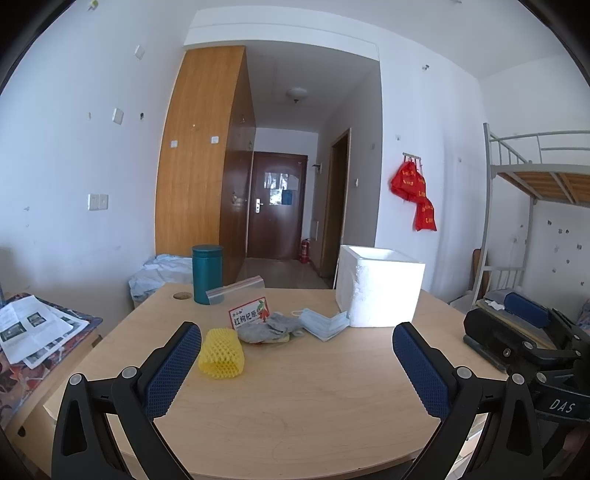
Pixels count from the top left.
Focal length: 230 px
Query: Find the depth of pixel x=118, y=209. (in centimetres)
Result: 106.6 centimetres.
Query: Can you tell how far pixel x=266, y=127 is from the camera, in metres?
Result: 3.807 metres.
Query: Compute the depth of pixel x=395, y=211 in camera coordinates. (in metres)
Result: 1.754 metres.
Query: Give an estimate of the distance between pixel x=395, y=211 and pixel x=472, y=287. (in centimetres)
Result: 140.8 centimetres.
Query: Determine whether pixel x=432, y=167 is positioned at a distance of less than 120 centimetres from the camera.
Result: No.
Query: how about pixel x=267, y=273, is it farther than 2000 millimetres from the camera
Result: Yes.
